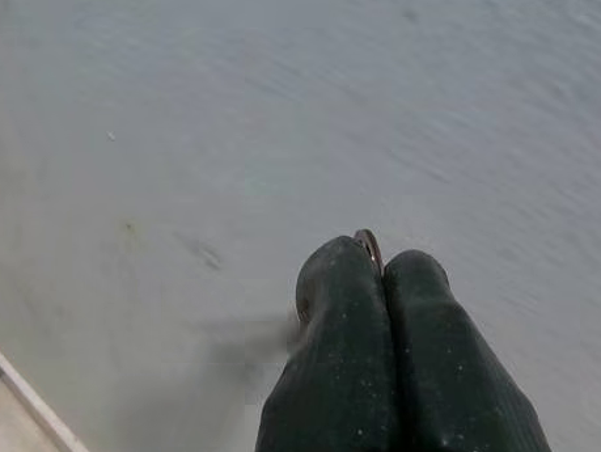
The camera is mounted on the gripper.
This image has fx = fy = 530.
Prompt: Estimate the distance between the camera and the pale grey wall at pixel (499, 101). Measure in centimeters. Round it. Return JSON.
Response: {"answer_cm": 12}

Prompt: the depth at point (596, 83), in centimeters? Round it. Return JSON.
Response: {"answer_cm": 10}

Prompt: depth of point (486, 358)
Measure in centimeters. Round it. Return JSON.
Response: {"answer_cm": 6}

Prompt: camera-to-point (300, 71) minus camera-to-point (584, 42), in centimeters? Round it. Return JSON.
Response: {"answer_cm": 5}

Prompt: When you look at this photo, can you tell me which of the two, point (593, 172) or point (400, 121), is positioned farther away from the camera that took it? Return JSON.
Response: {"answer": "point (400, 121)"}

